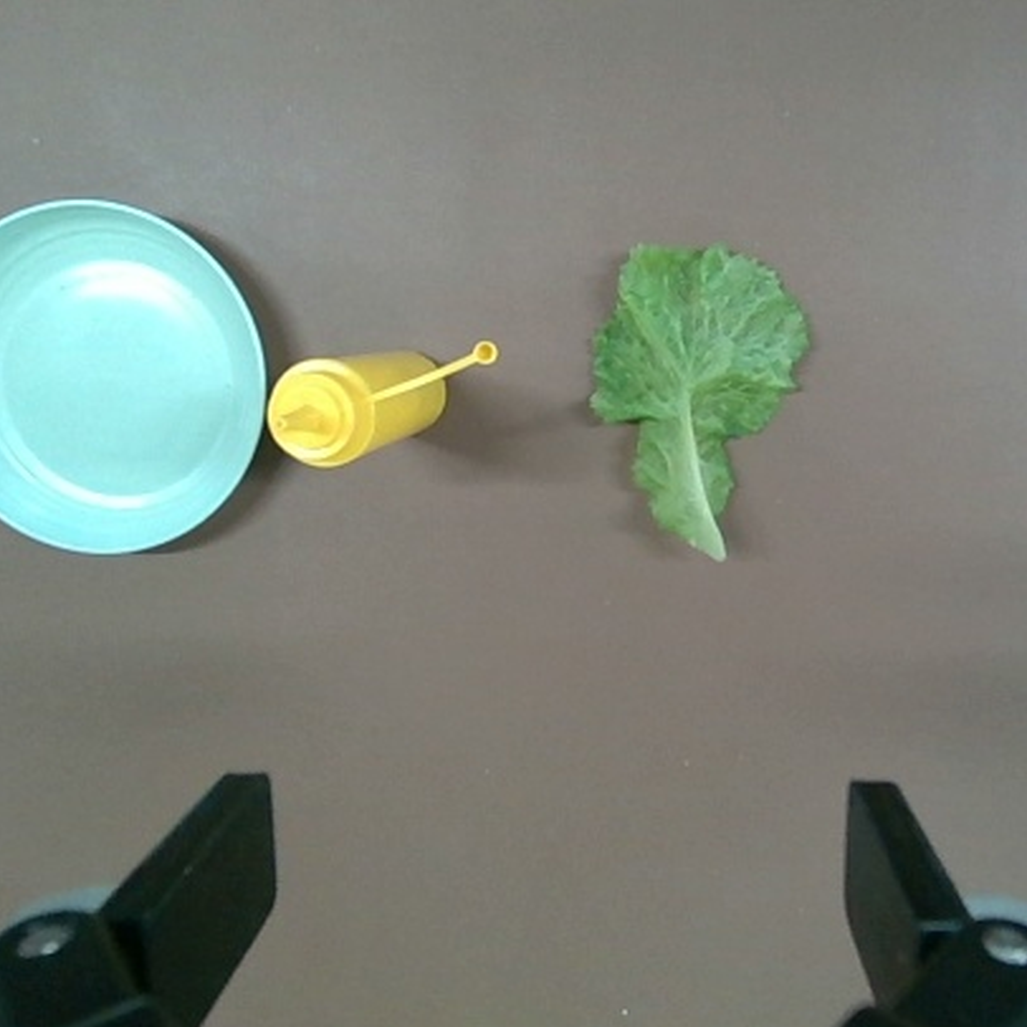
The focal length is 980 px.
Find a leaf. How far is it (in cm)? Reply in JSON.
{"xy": [696, 357], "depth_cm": 53.5}
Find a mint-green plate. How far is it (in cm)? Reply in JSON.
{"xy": [89, 378], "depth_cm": 56.4}
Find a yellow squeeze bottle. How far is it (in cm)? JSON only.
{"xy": [355, 405], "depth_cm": 41.7}
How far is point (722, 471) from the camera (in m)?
0.550
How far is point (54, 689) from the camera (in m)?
0.596
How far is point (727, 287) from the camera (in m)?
0.537
